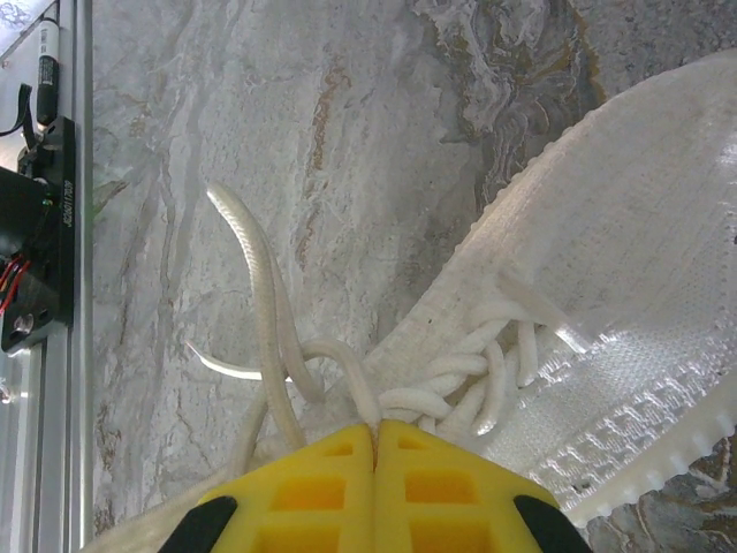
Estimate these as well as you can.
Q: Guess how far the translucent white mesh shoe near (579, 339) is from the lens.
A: 12.2 centimetres.
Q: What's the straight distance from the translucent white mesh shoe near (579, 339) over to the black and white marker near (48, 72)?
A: 52.9 centimetres.
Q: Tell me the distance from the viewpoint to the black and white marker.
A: 43.3 centimetres.
